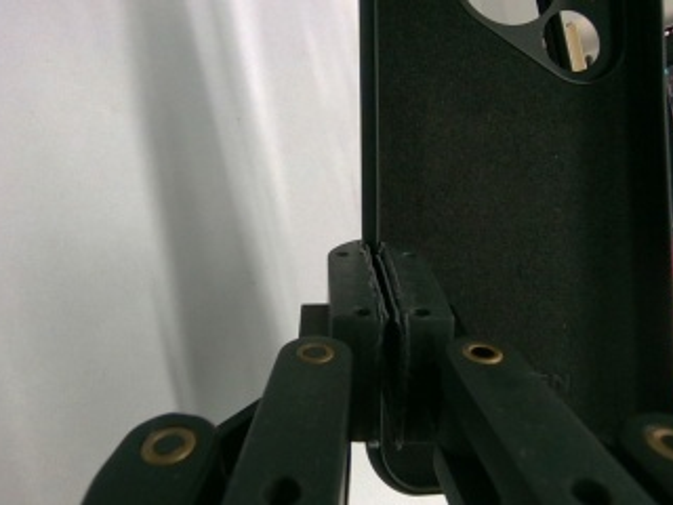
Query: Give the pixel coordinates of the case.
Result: <507, 211>
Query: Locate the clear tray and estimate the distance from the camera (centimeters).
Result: no clear tray in view
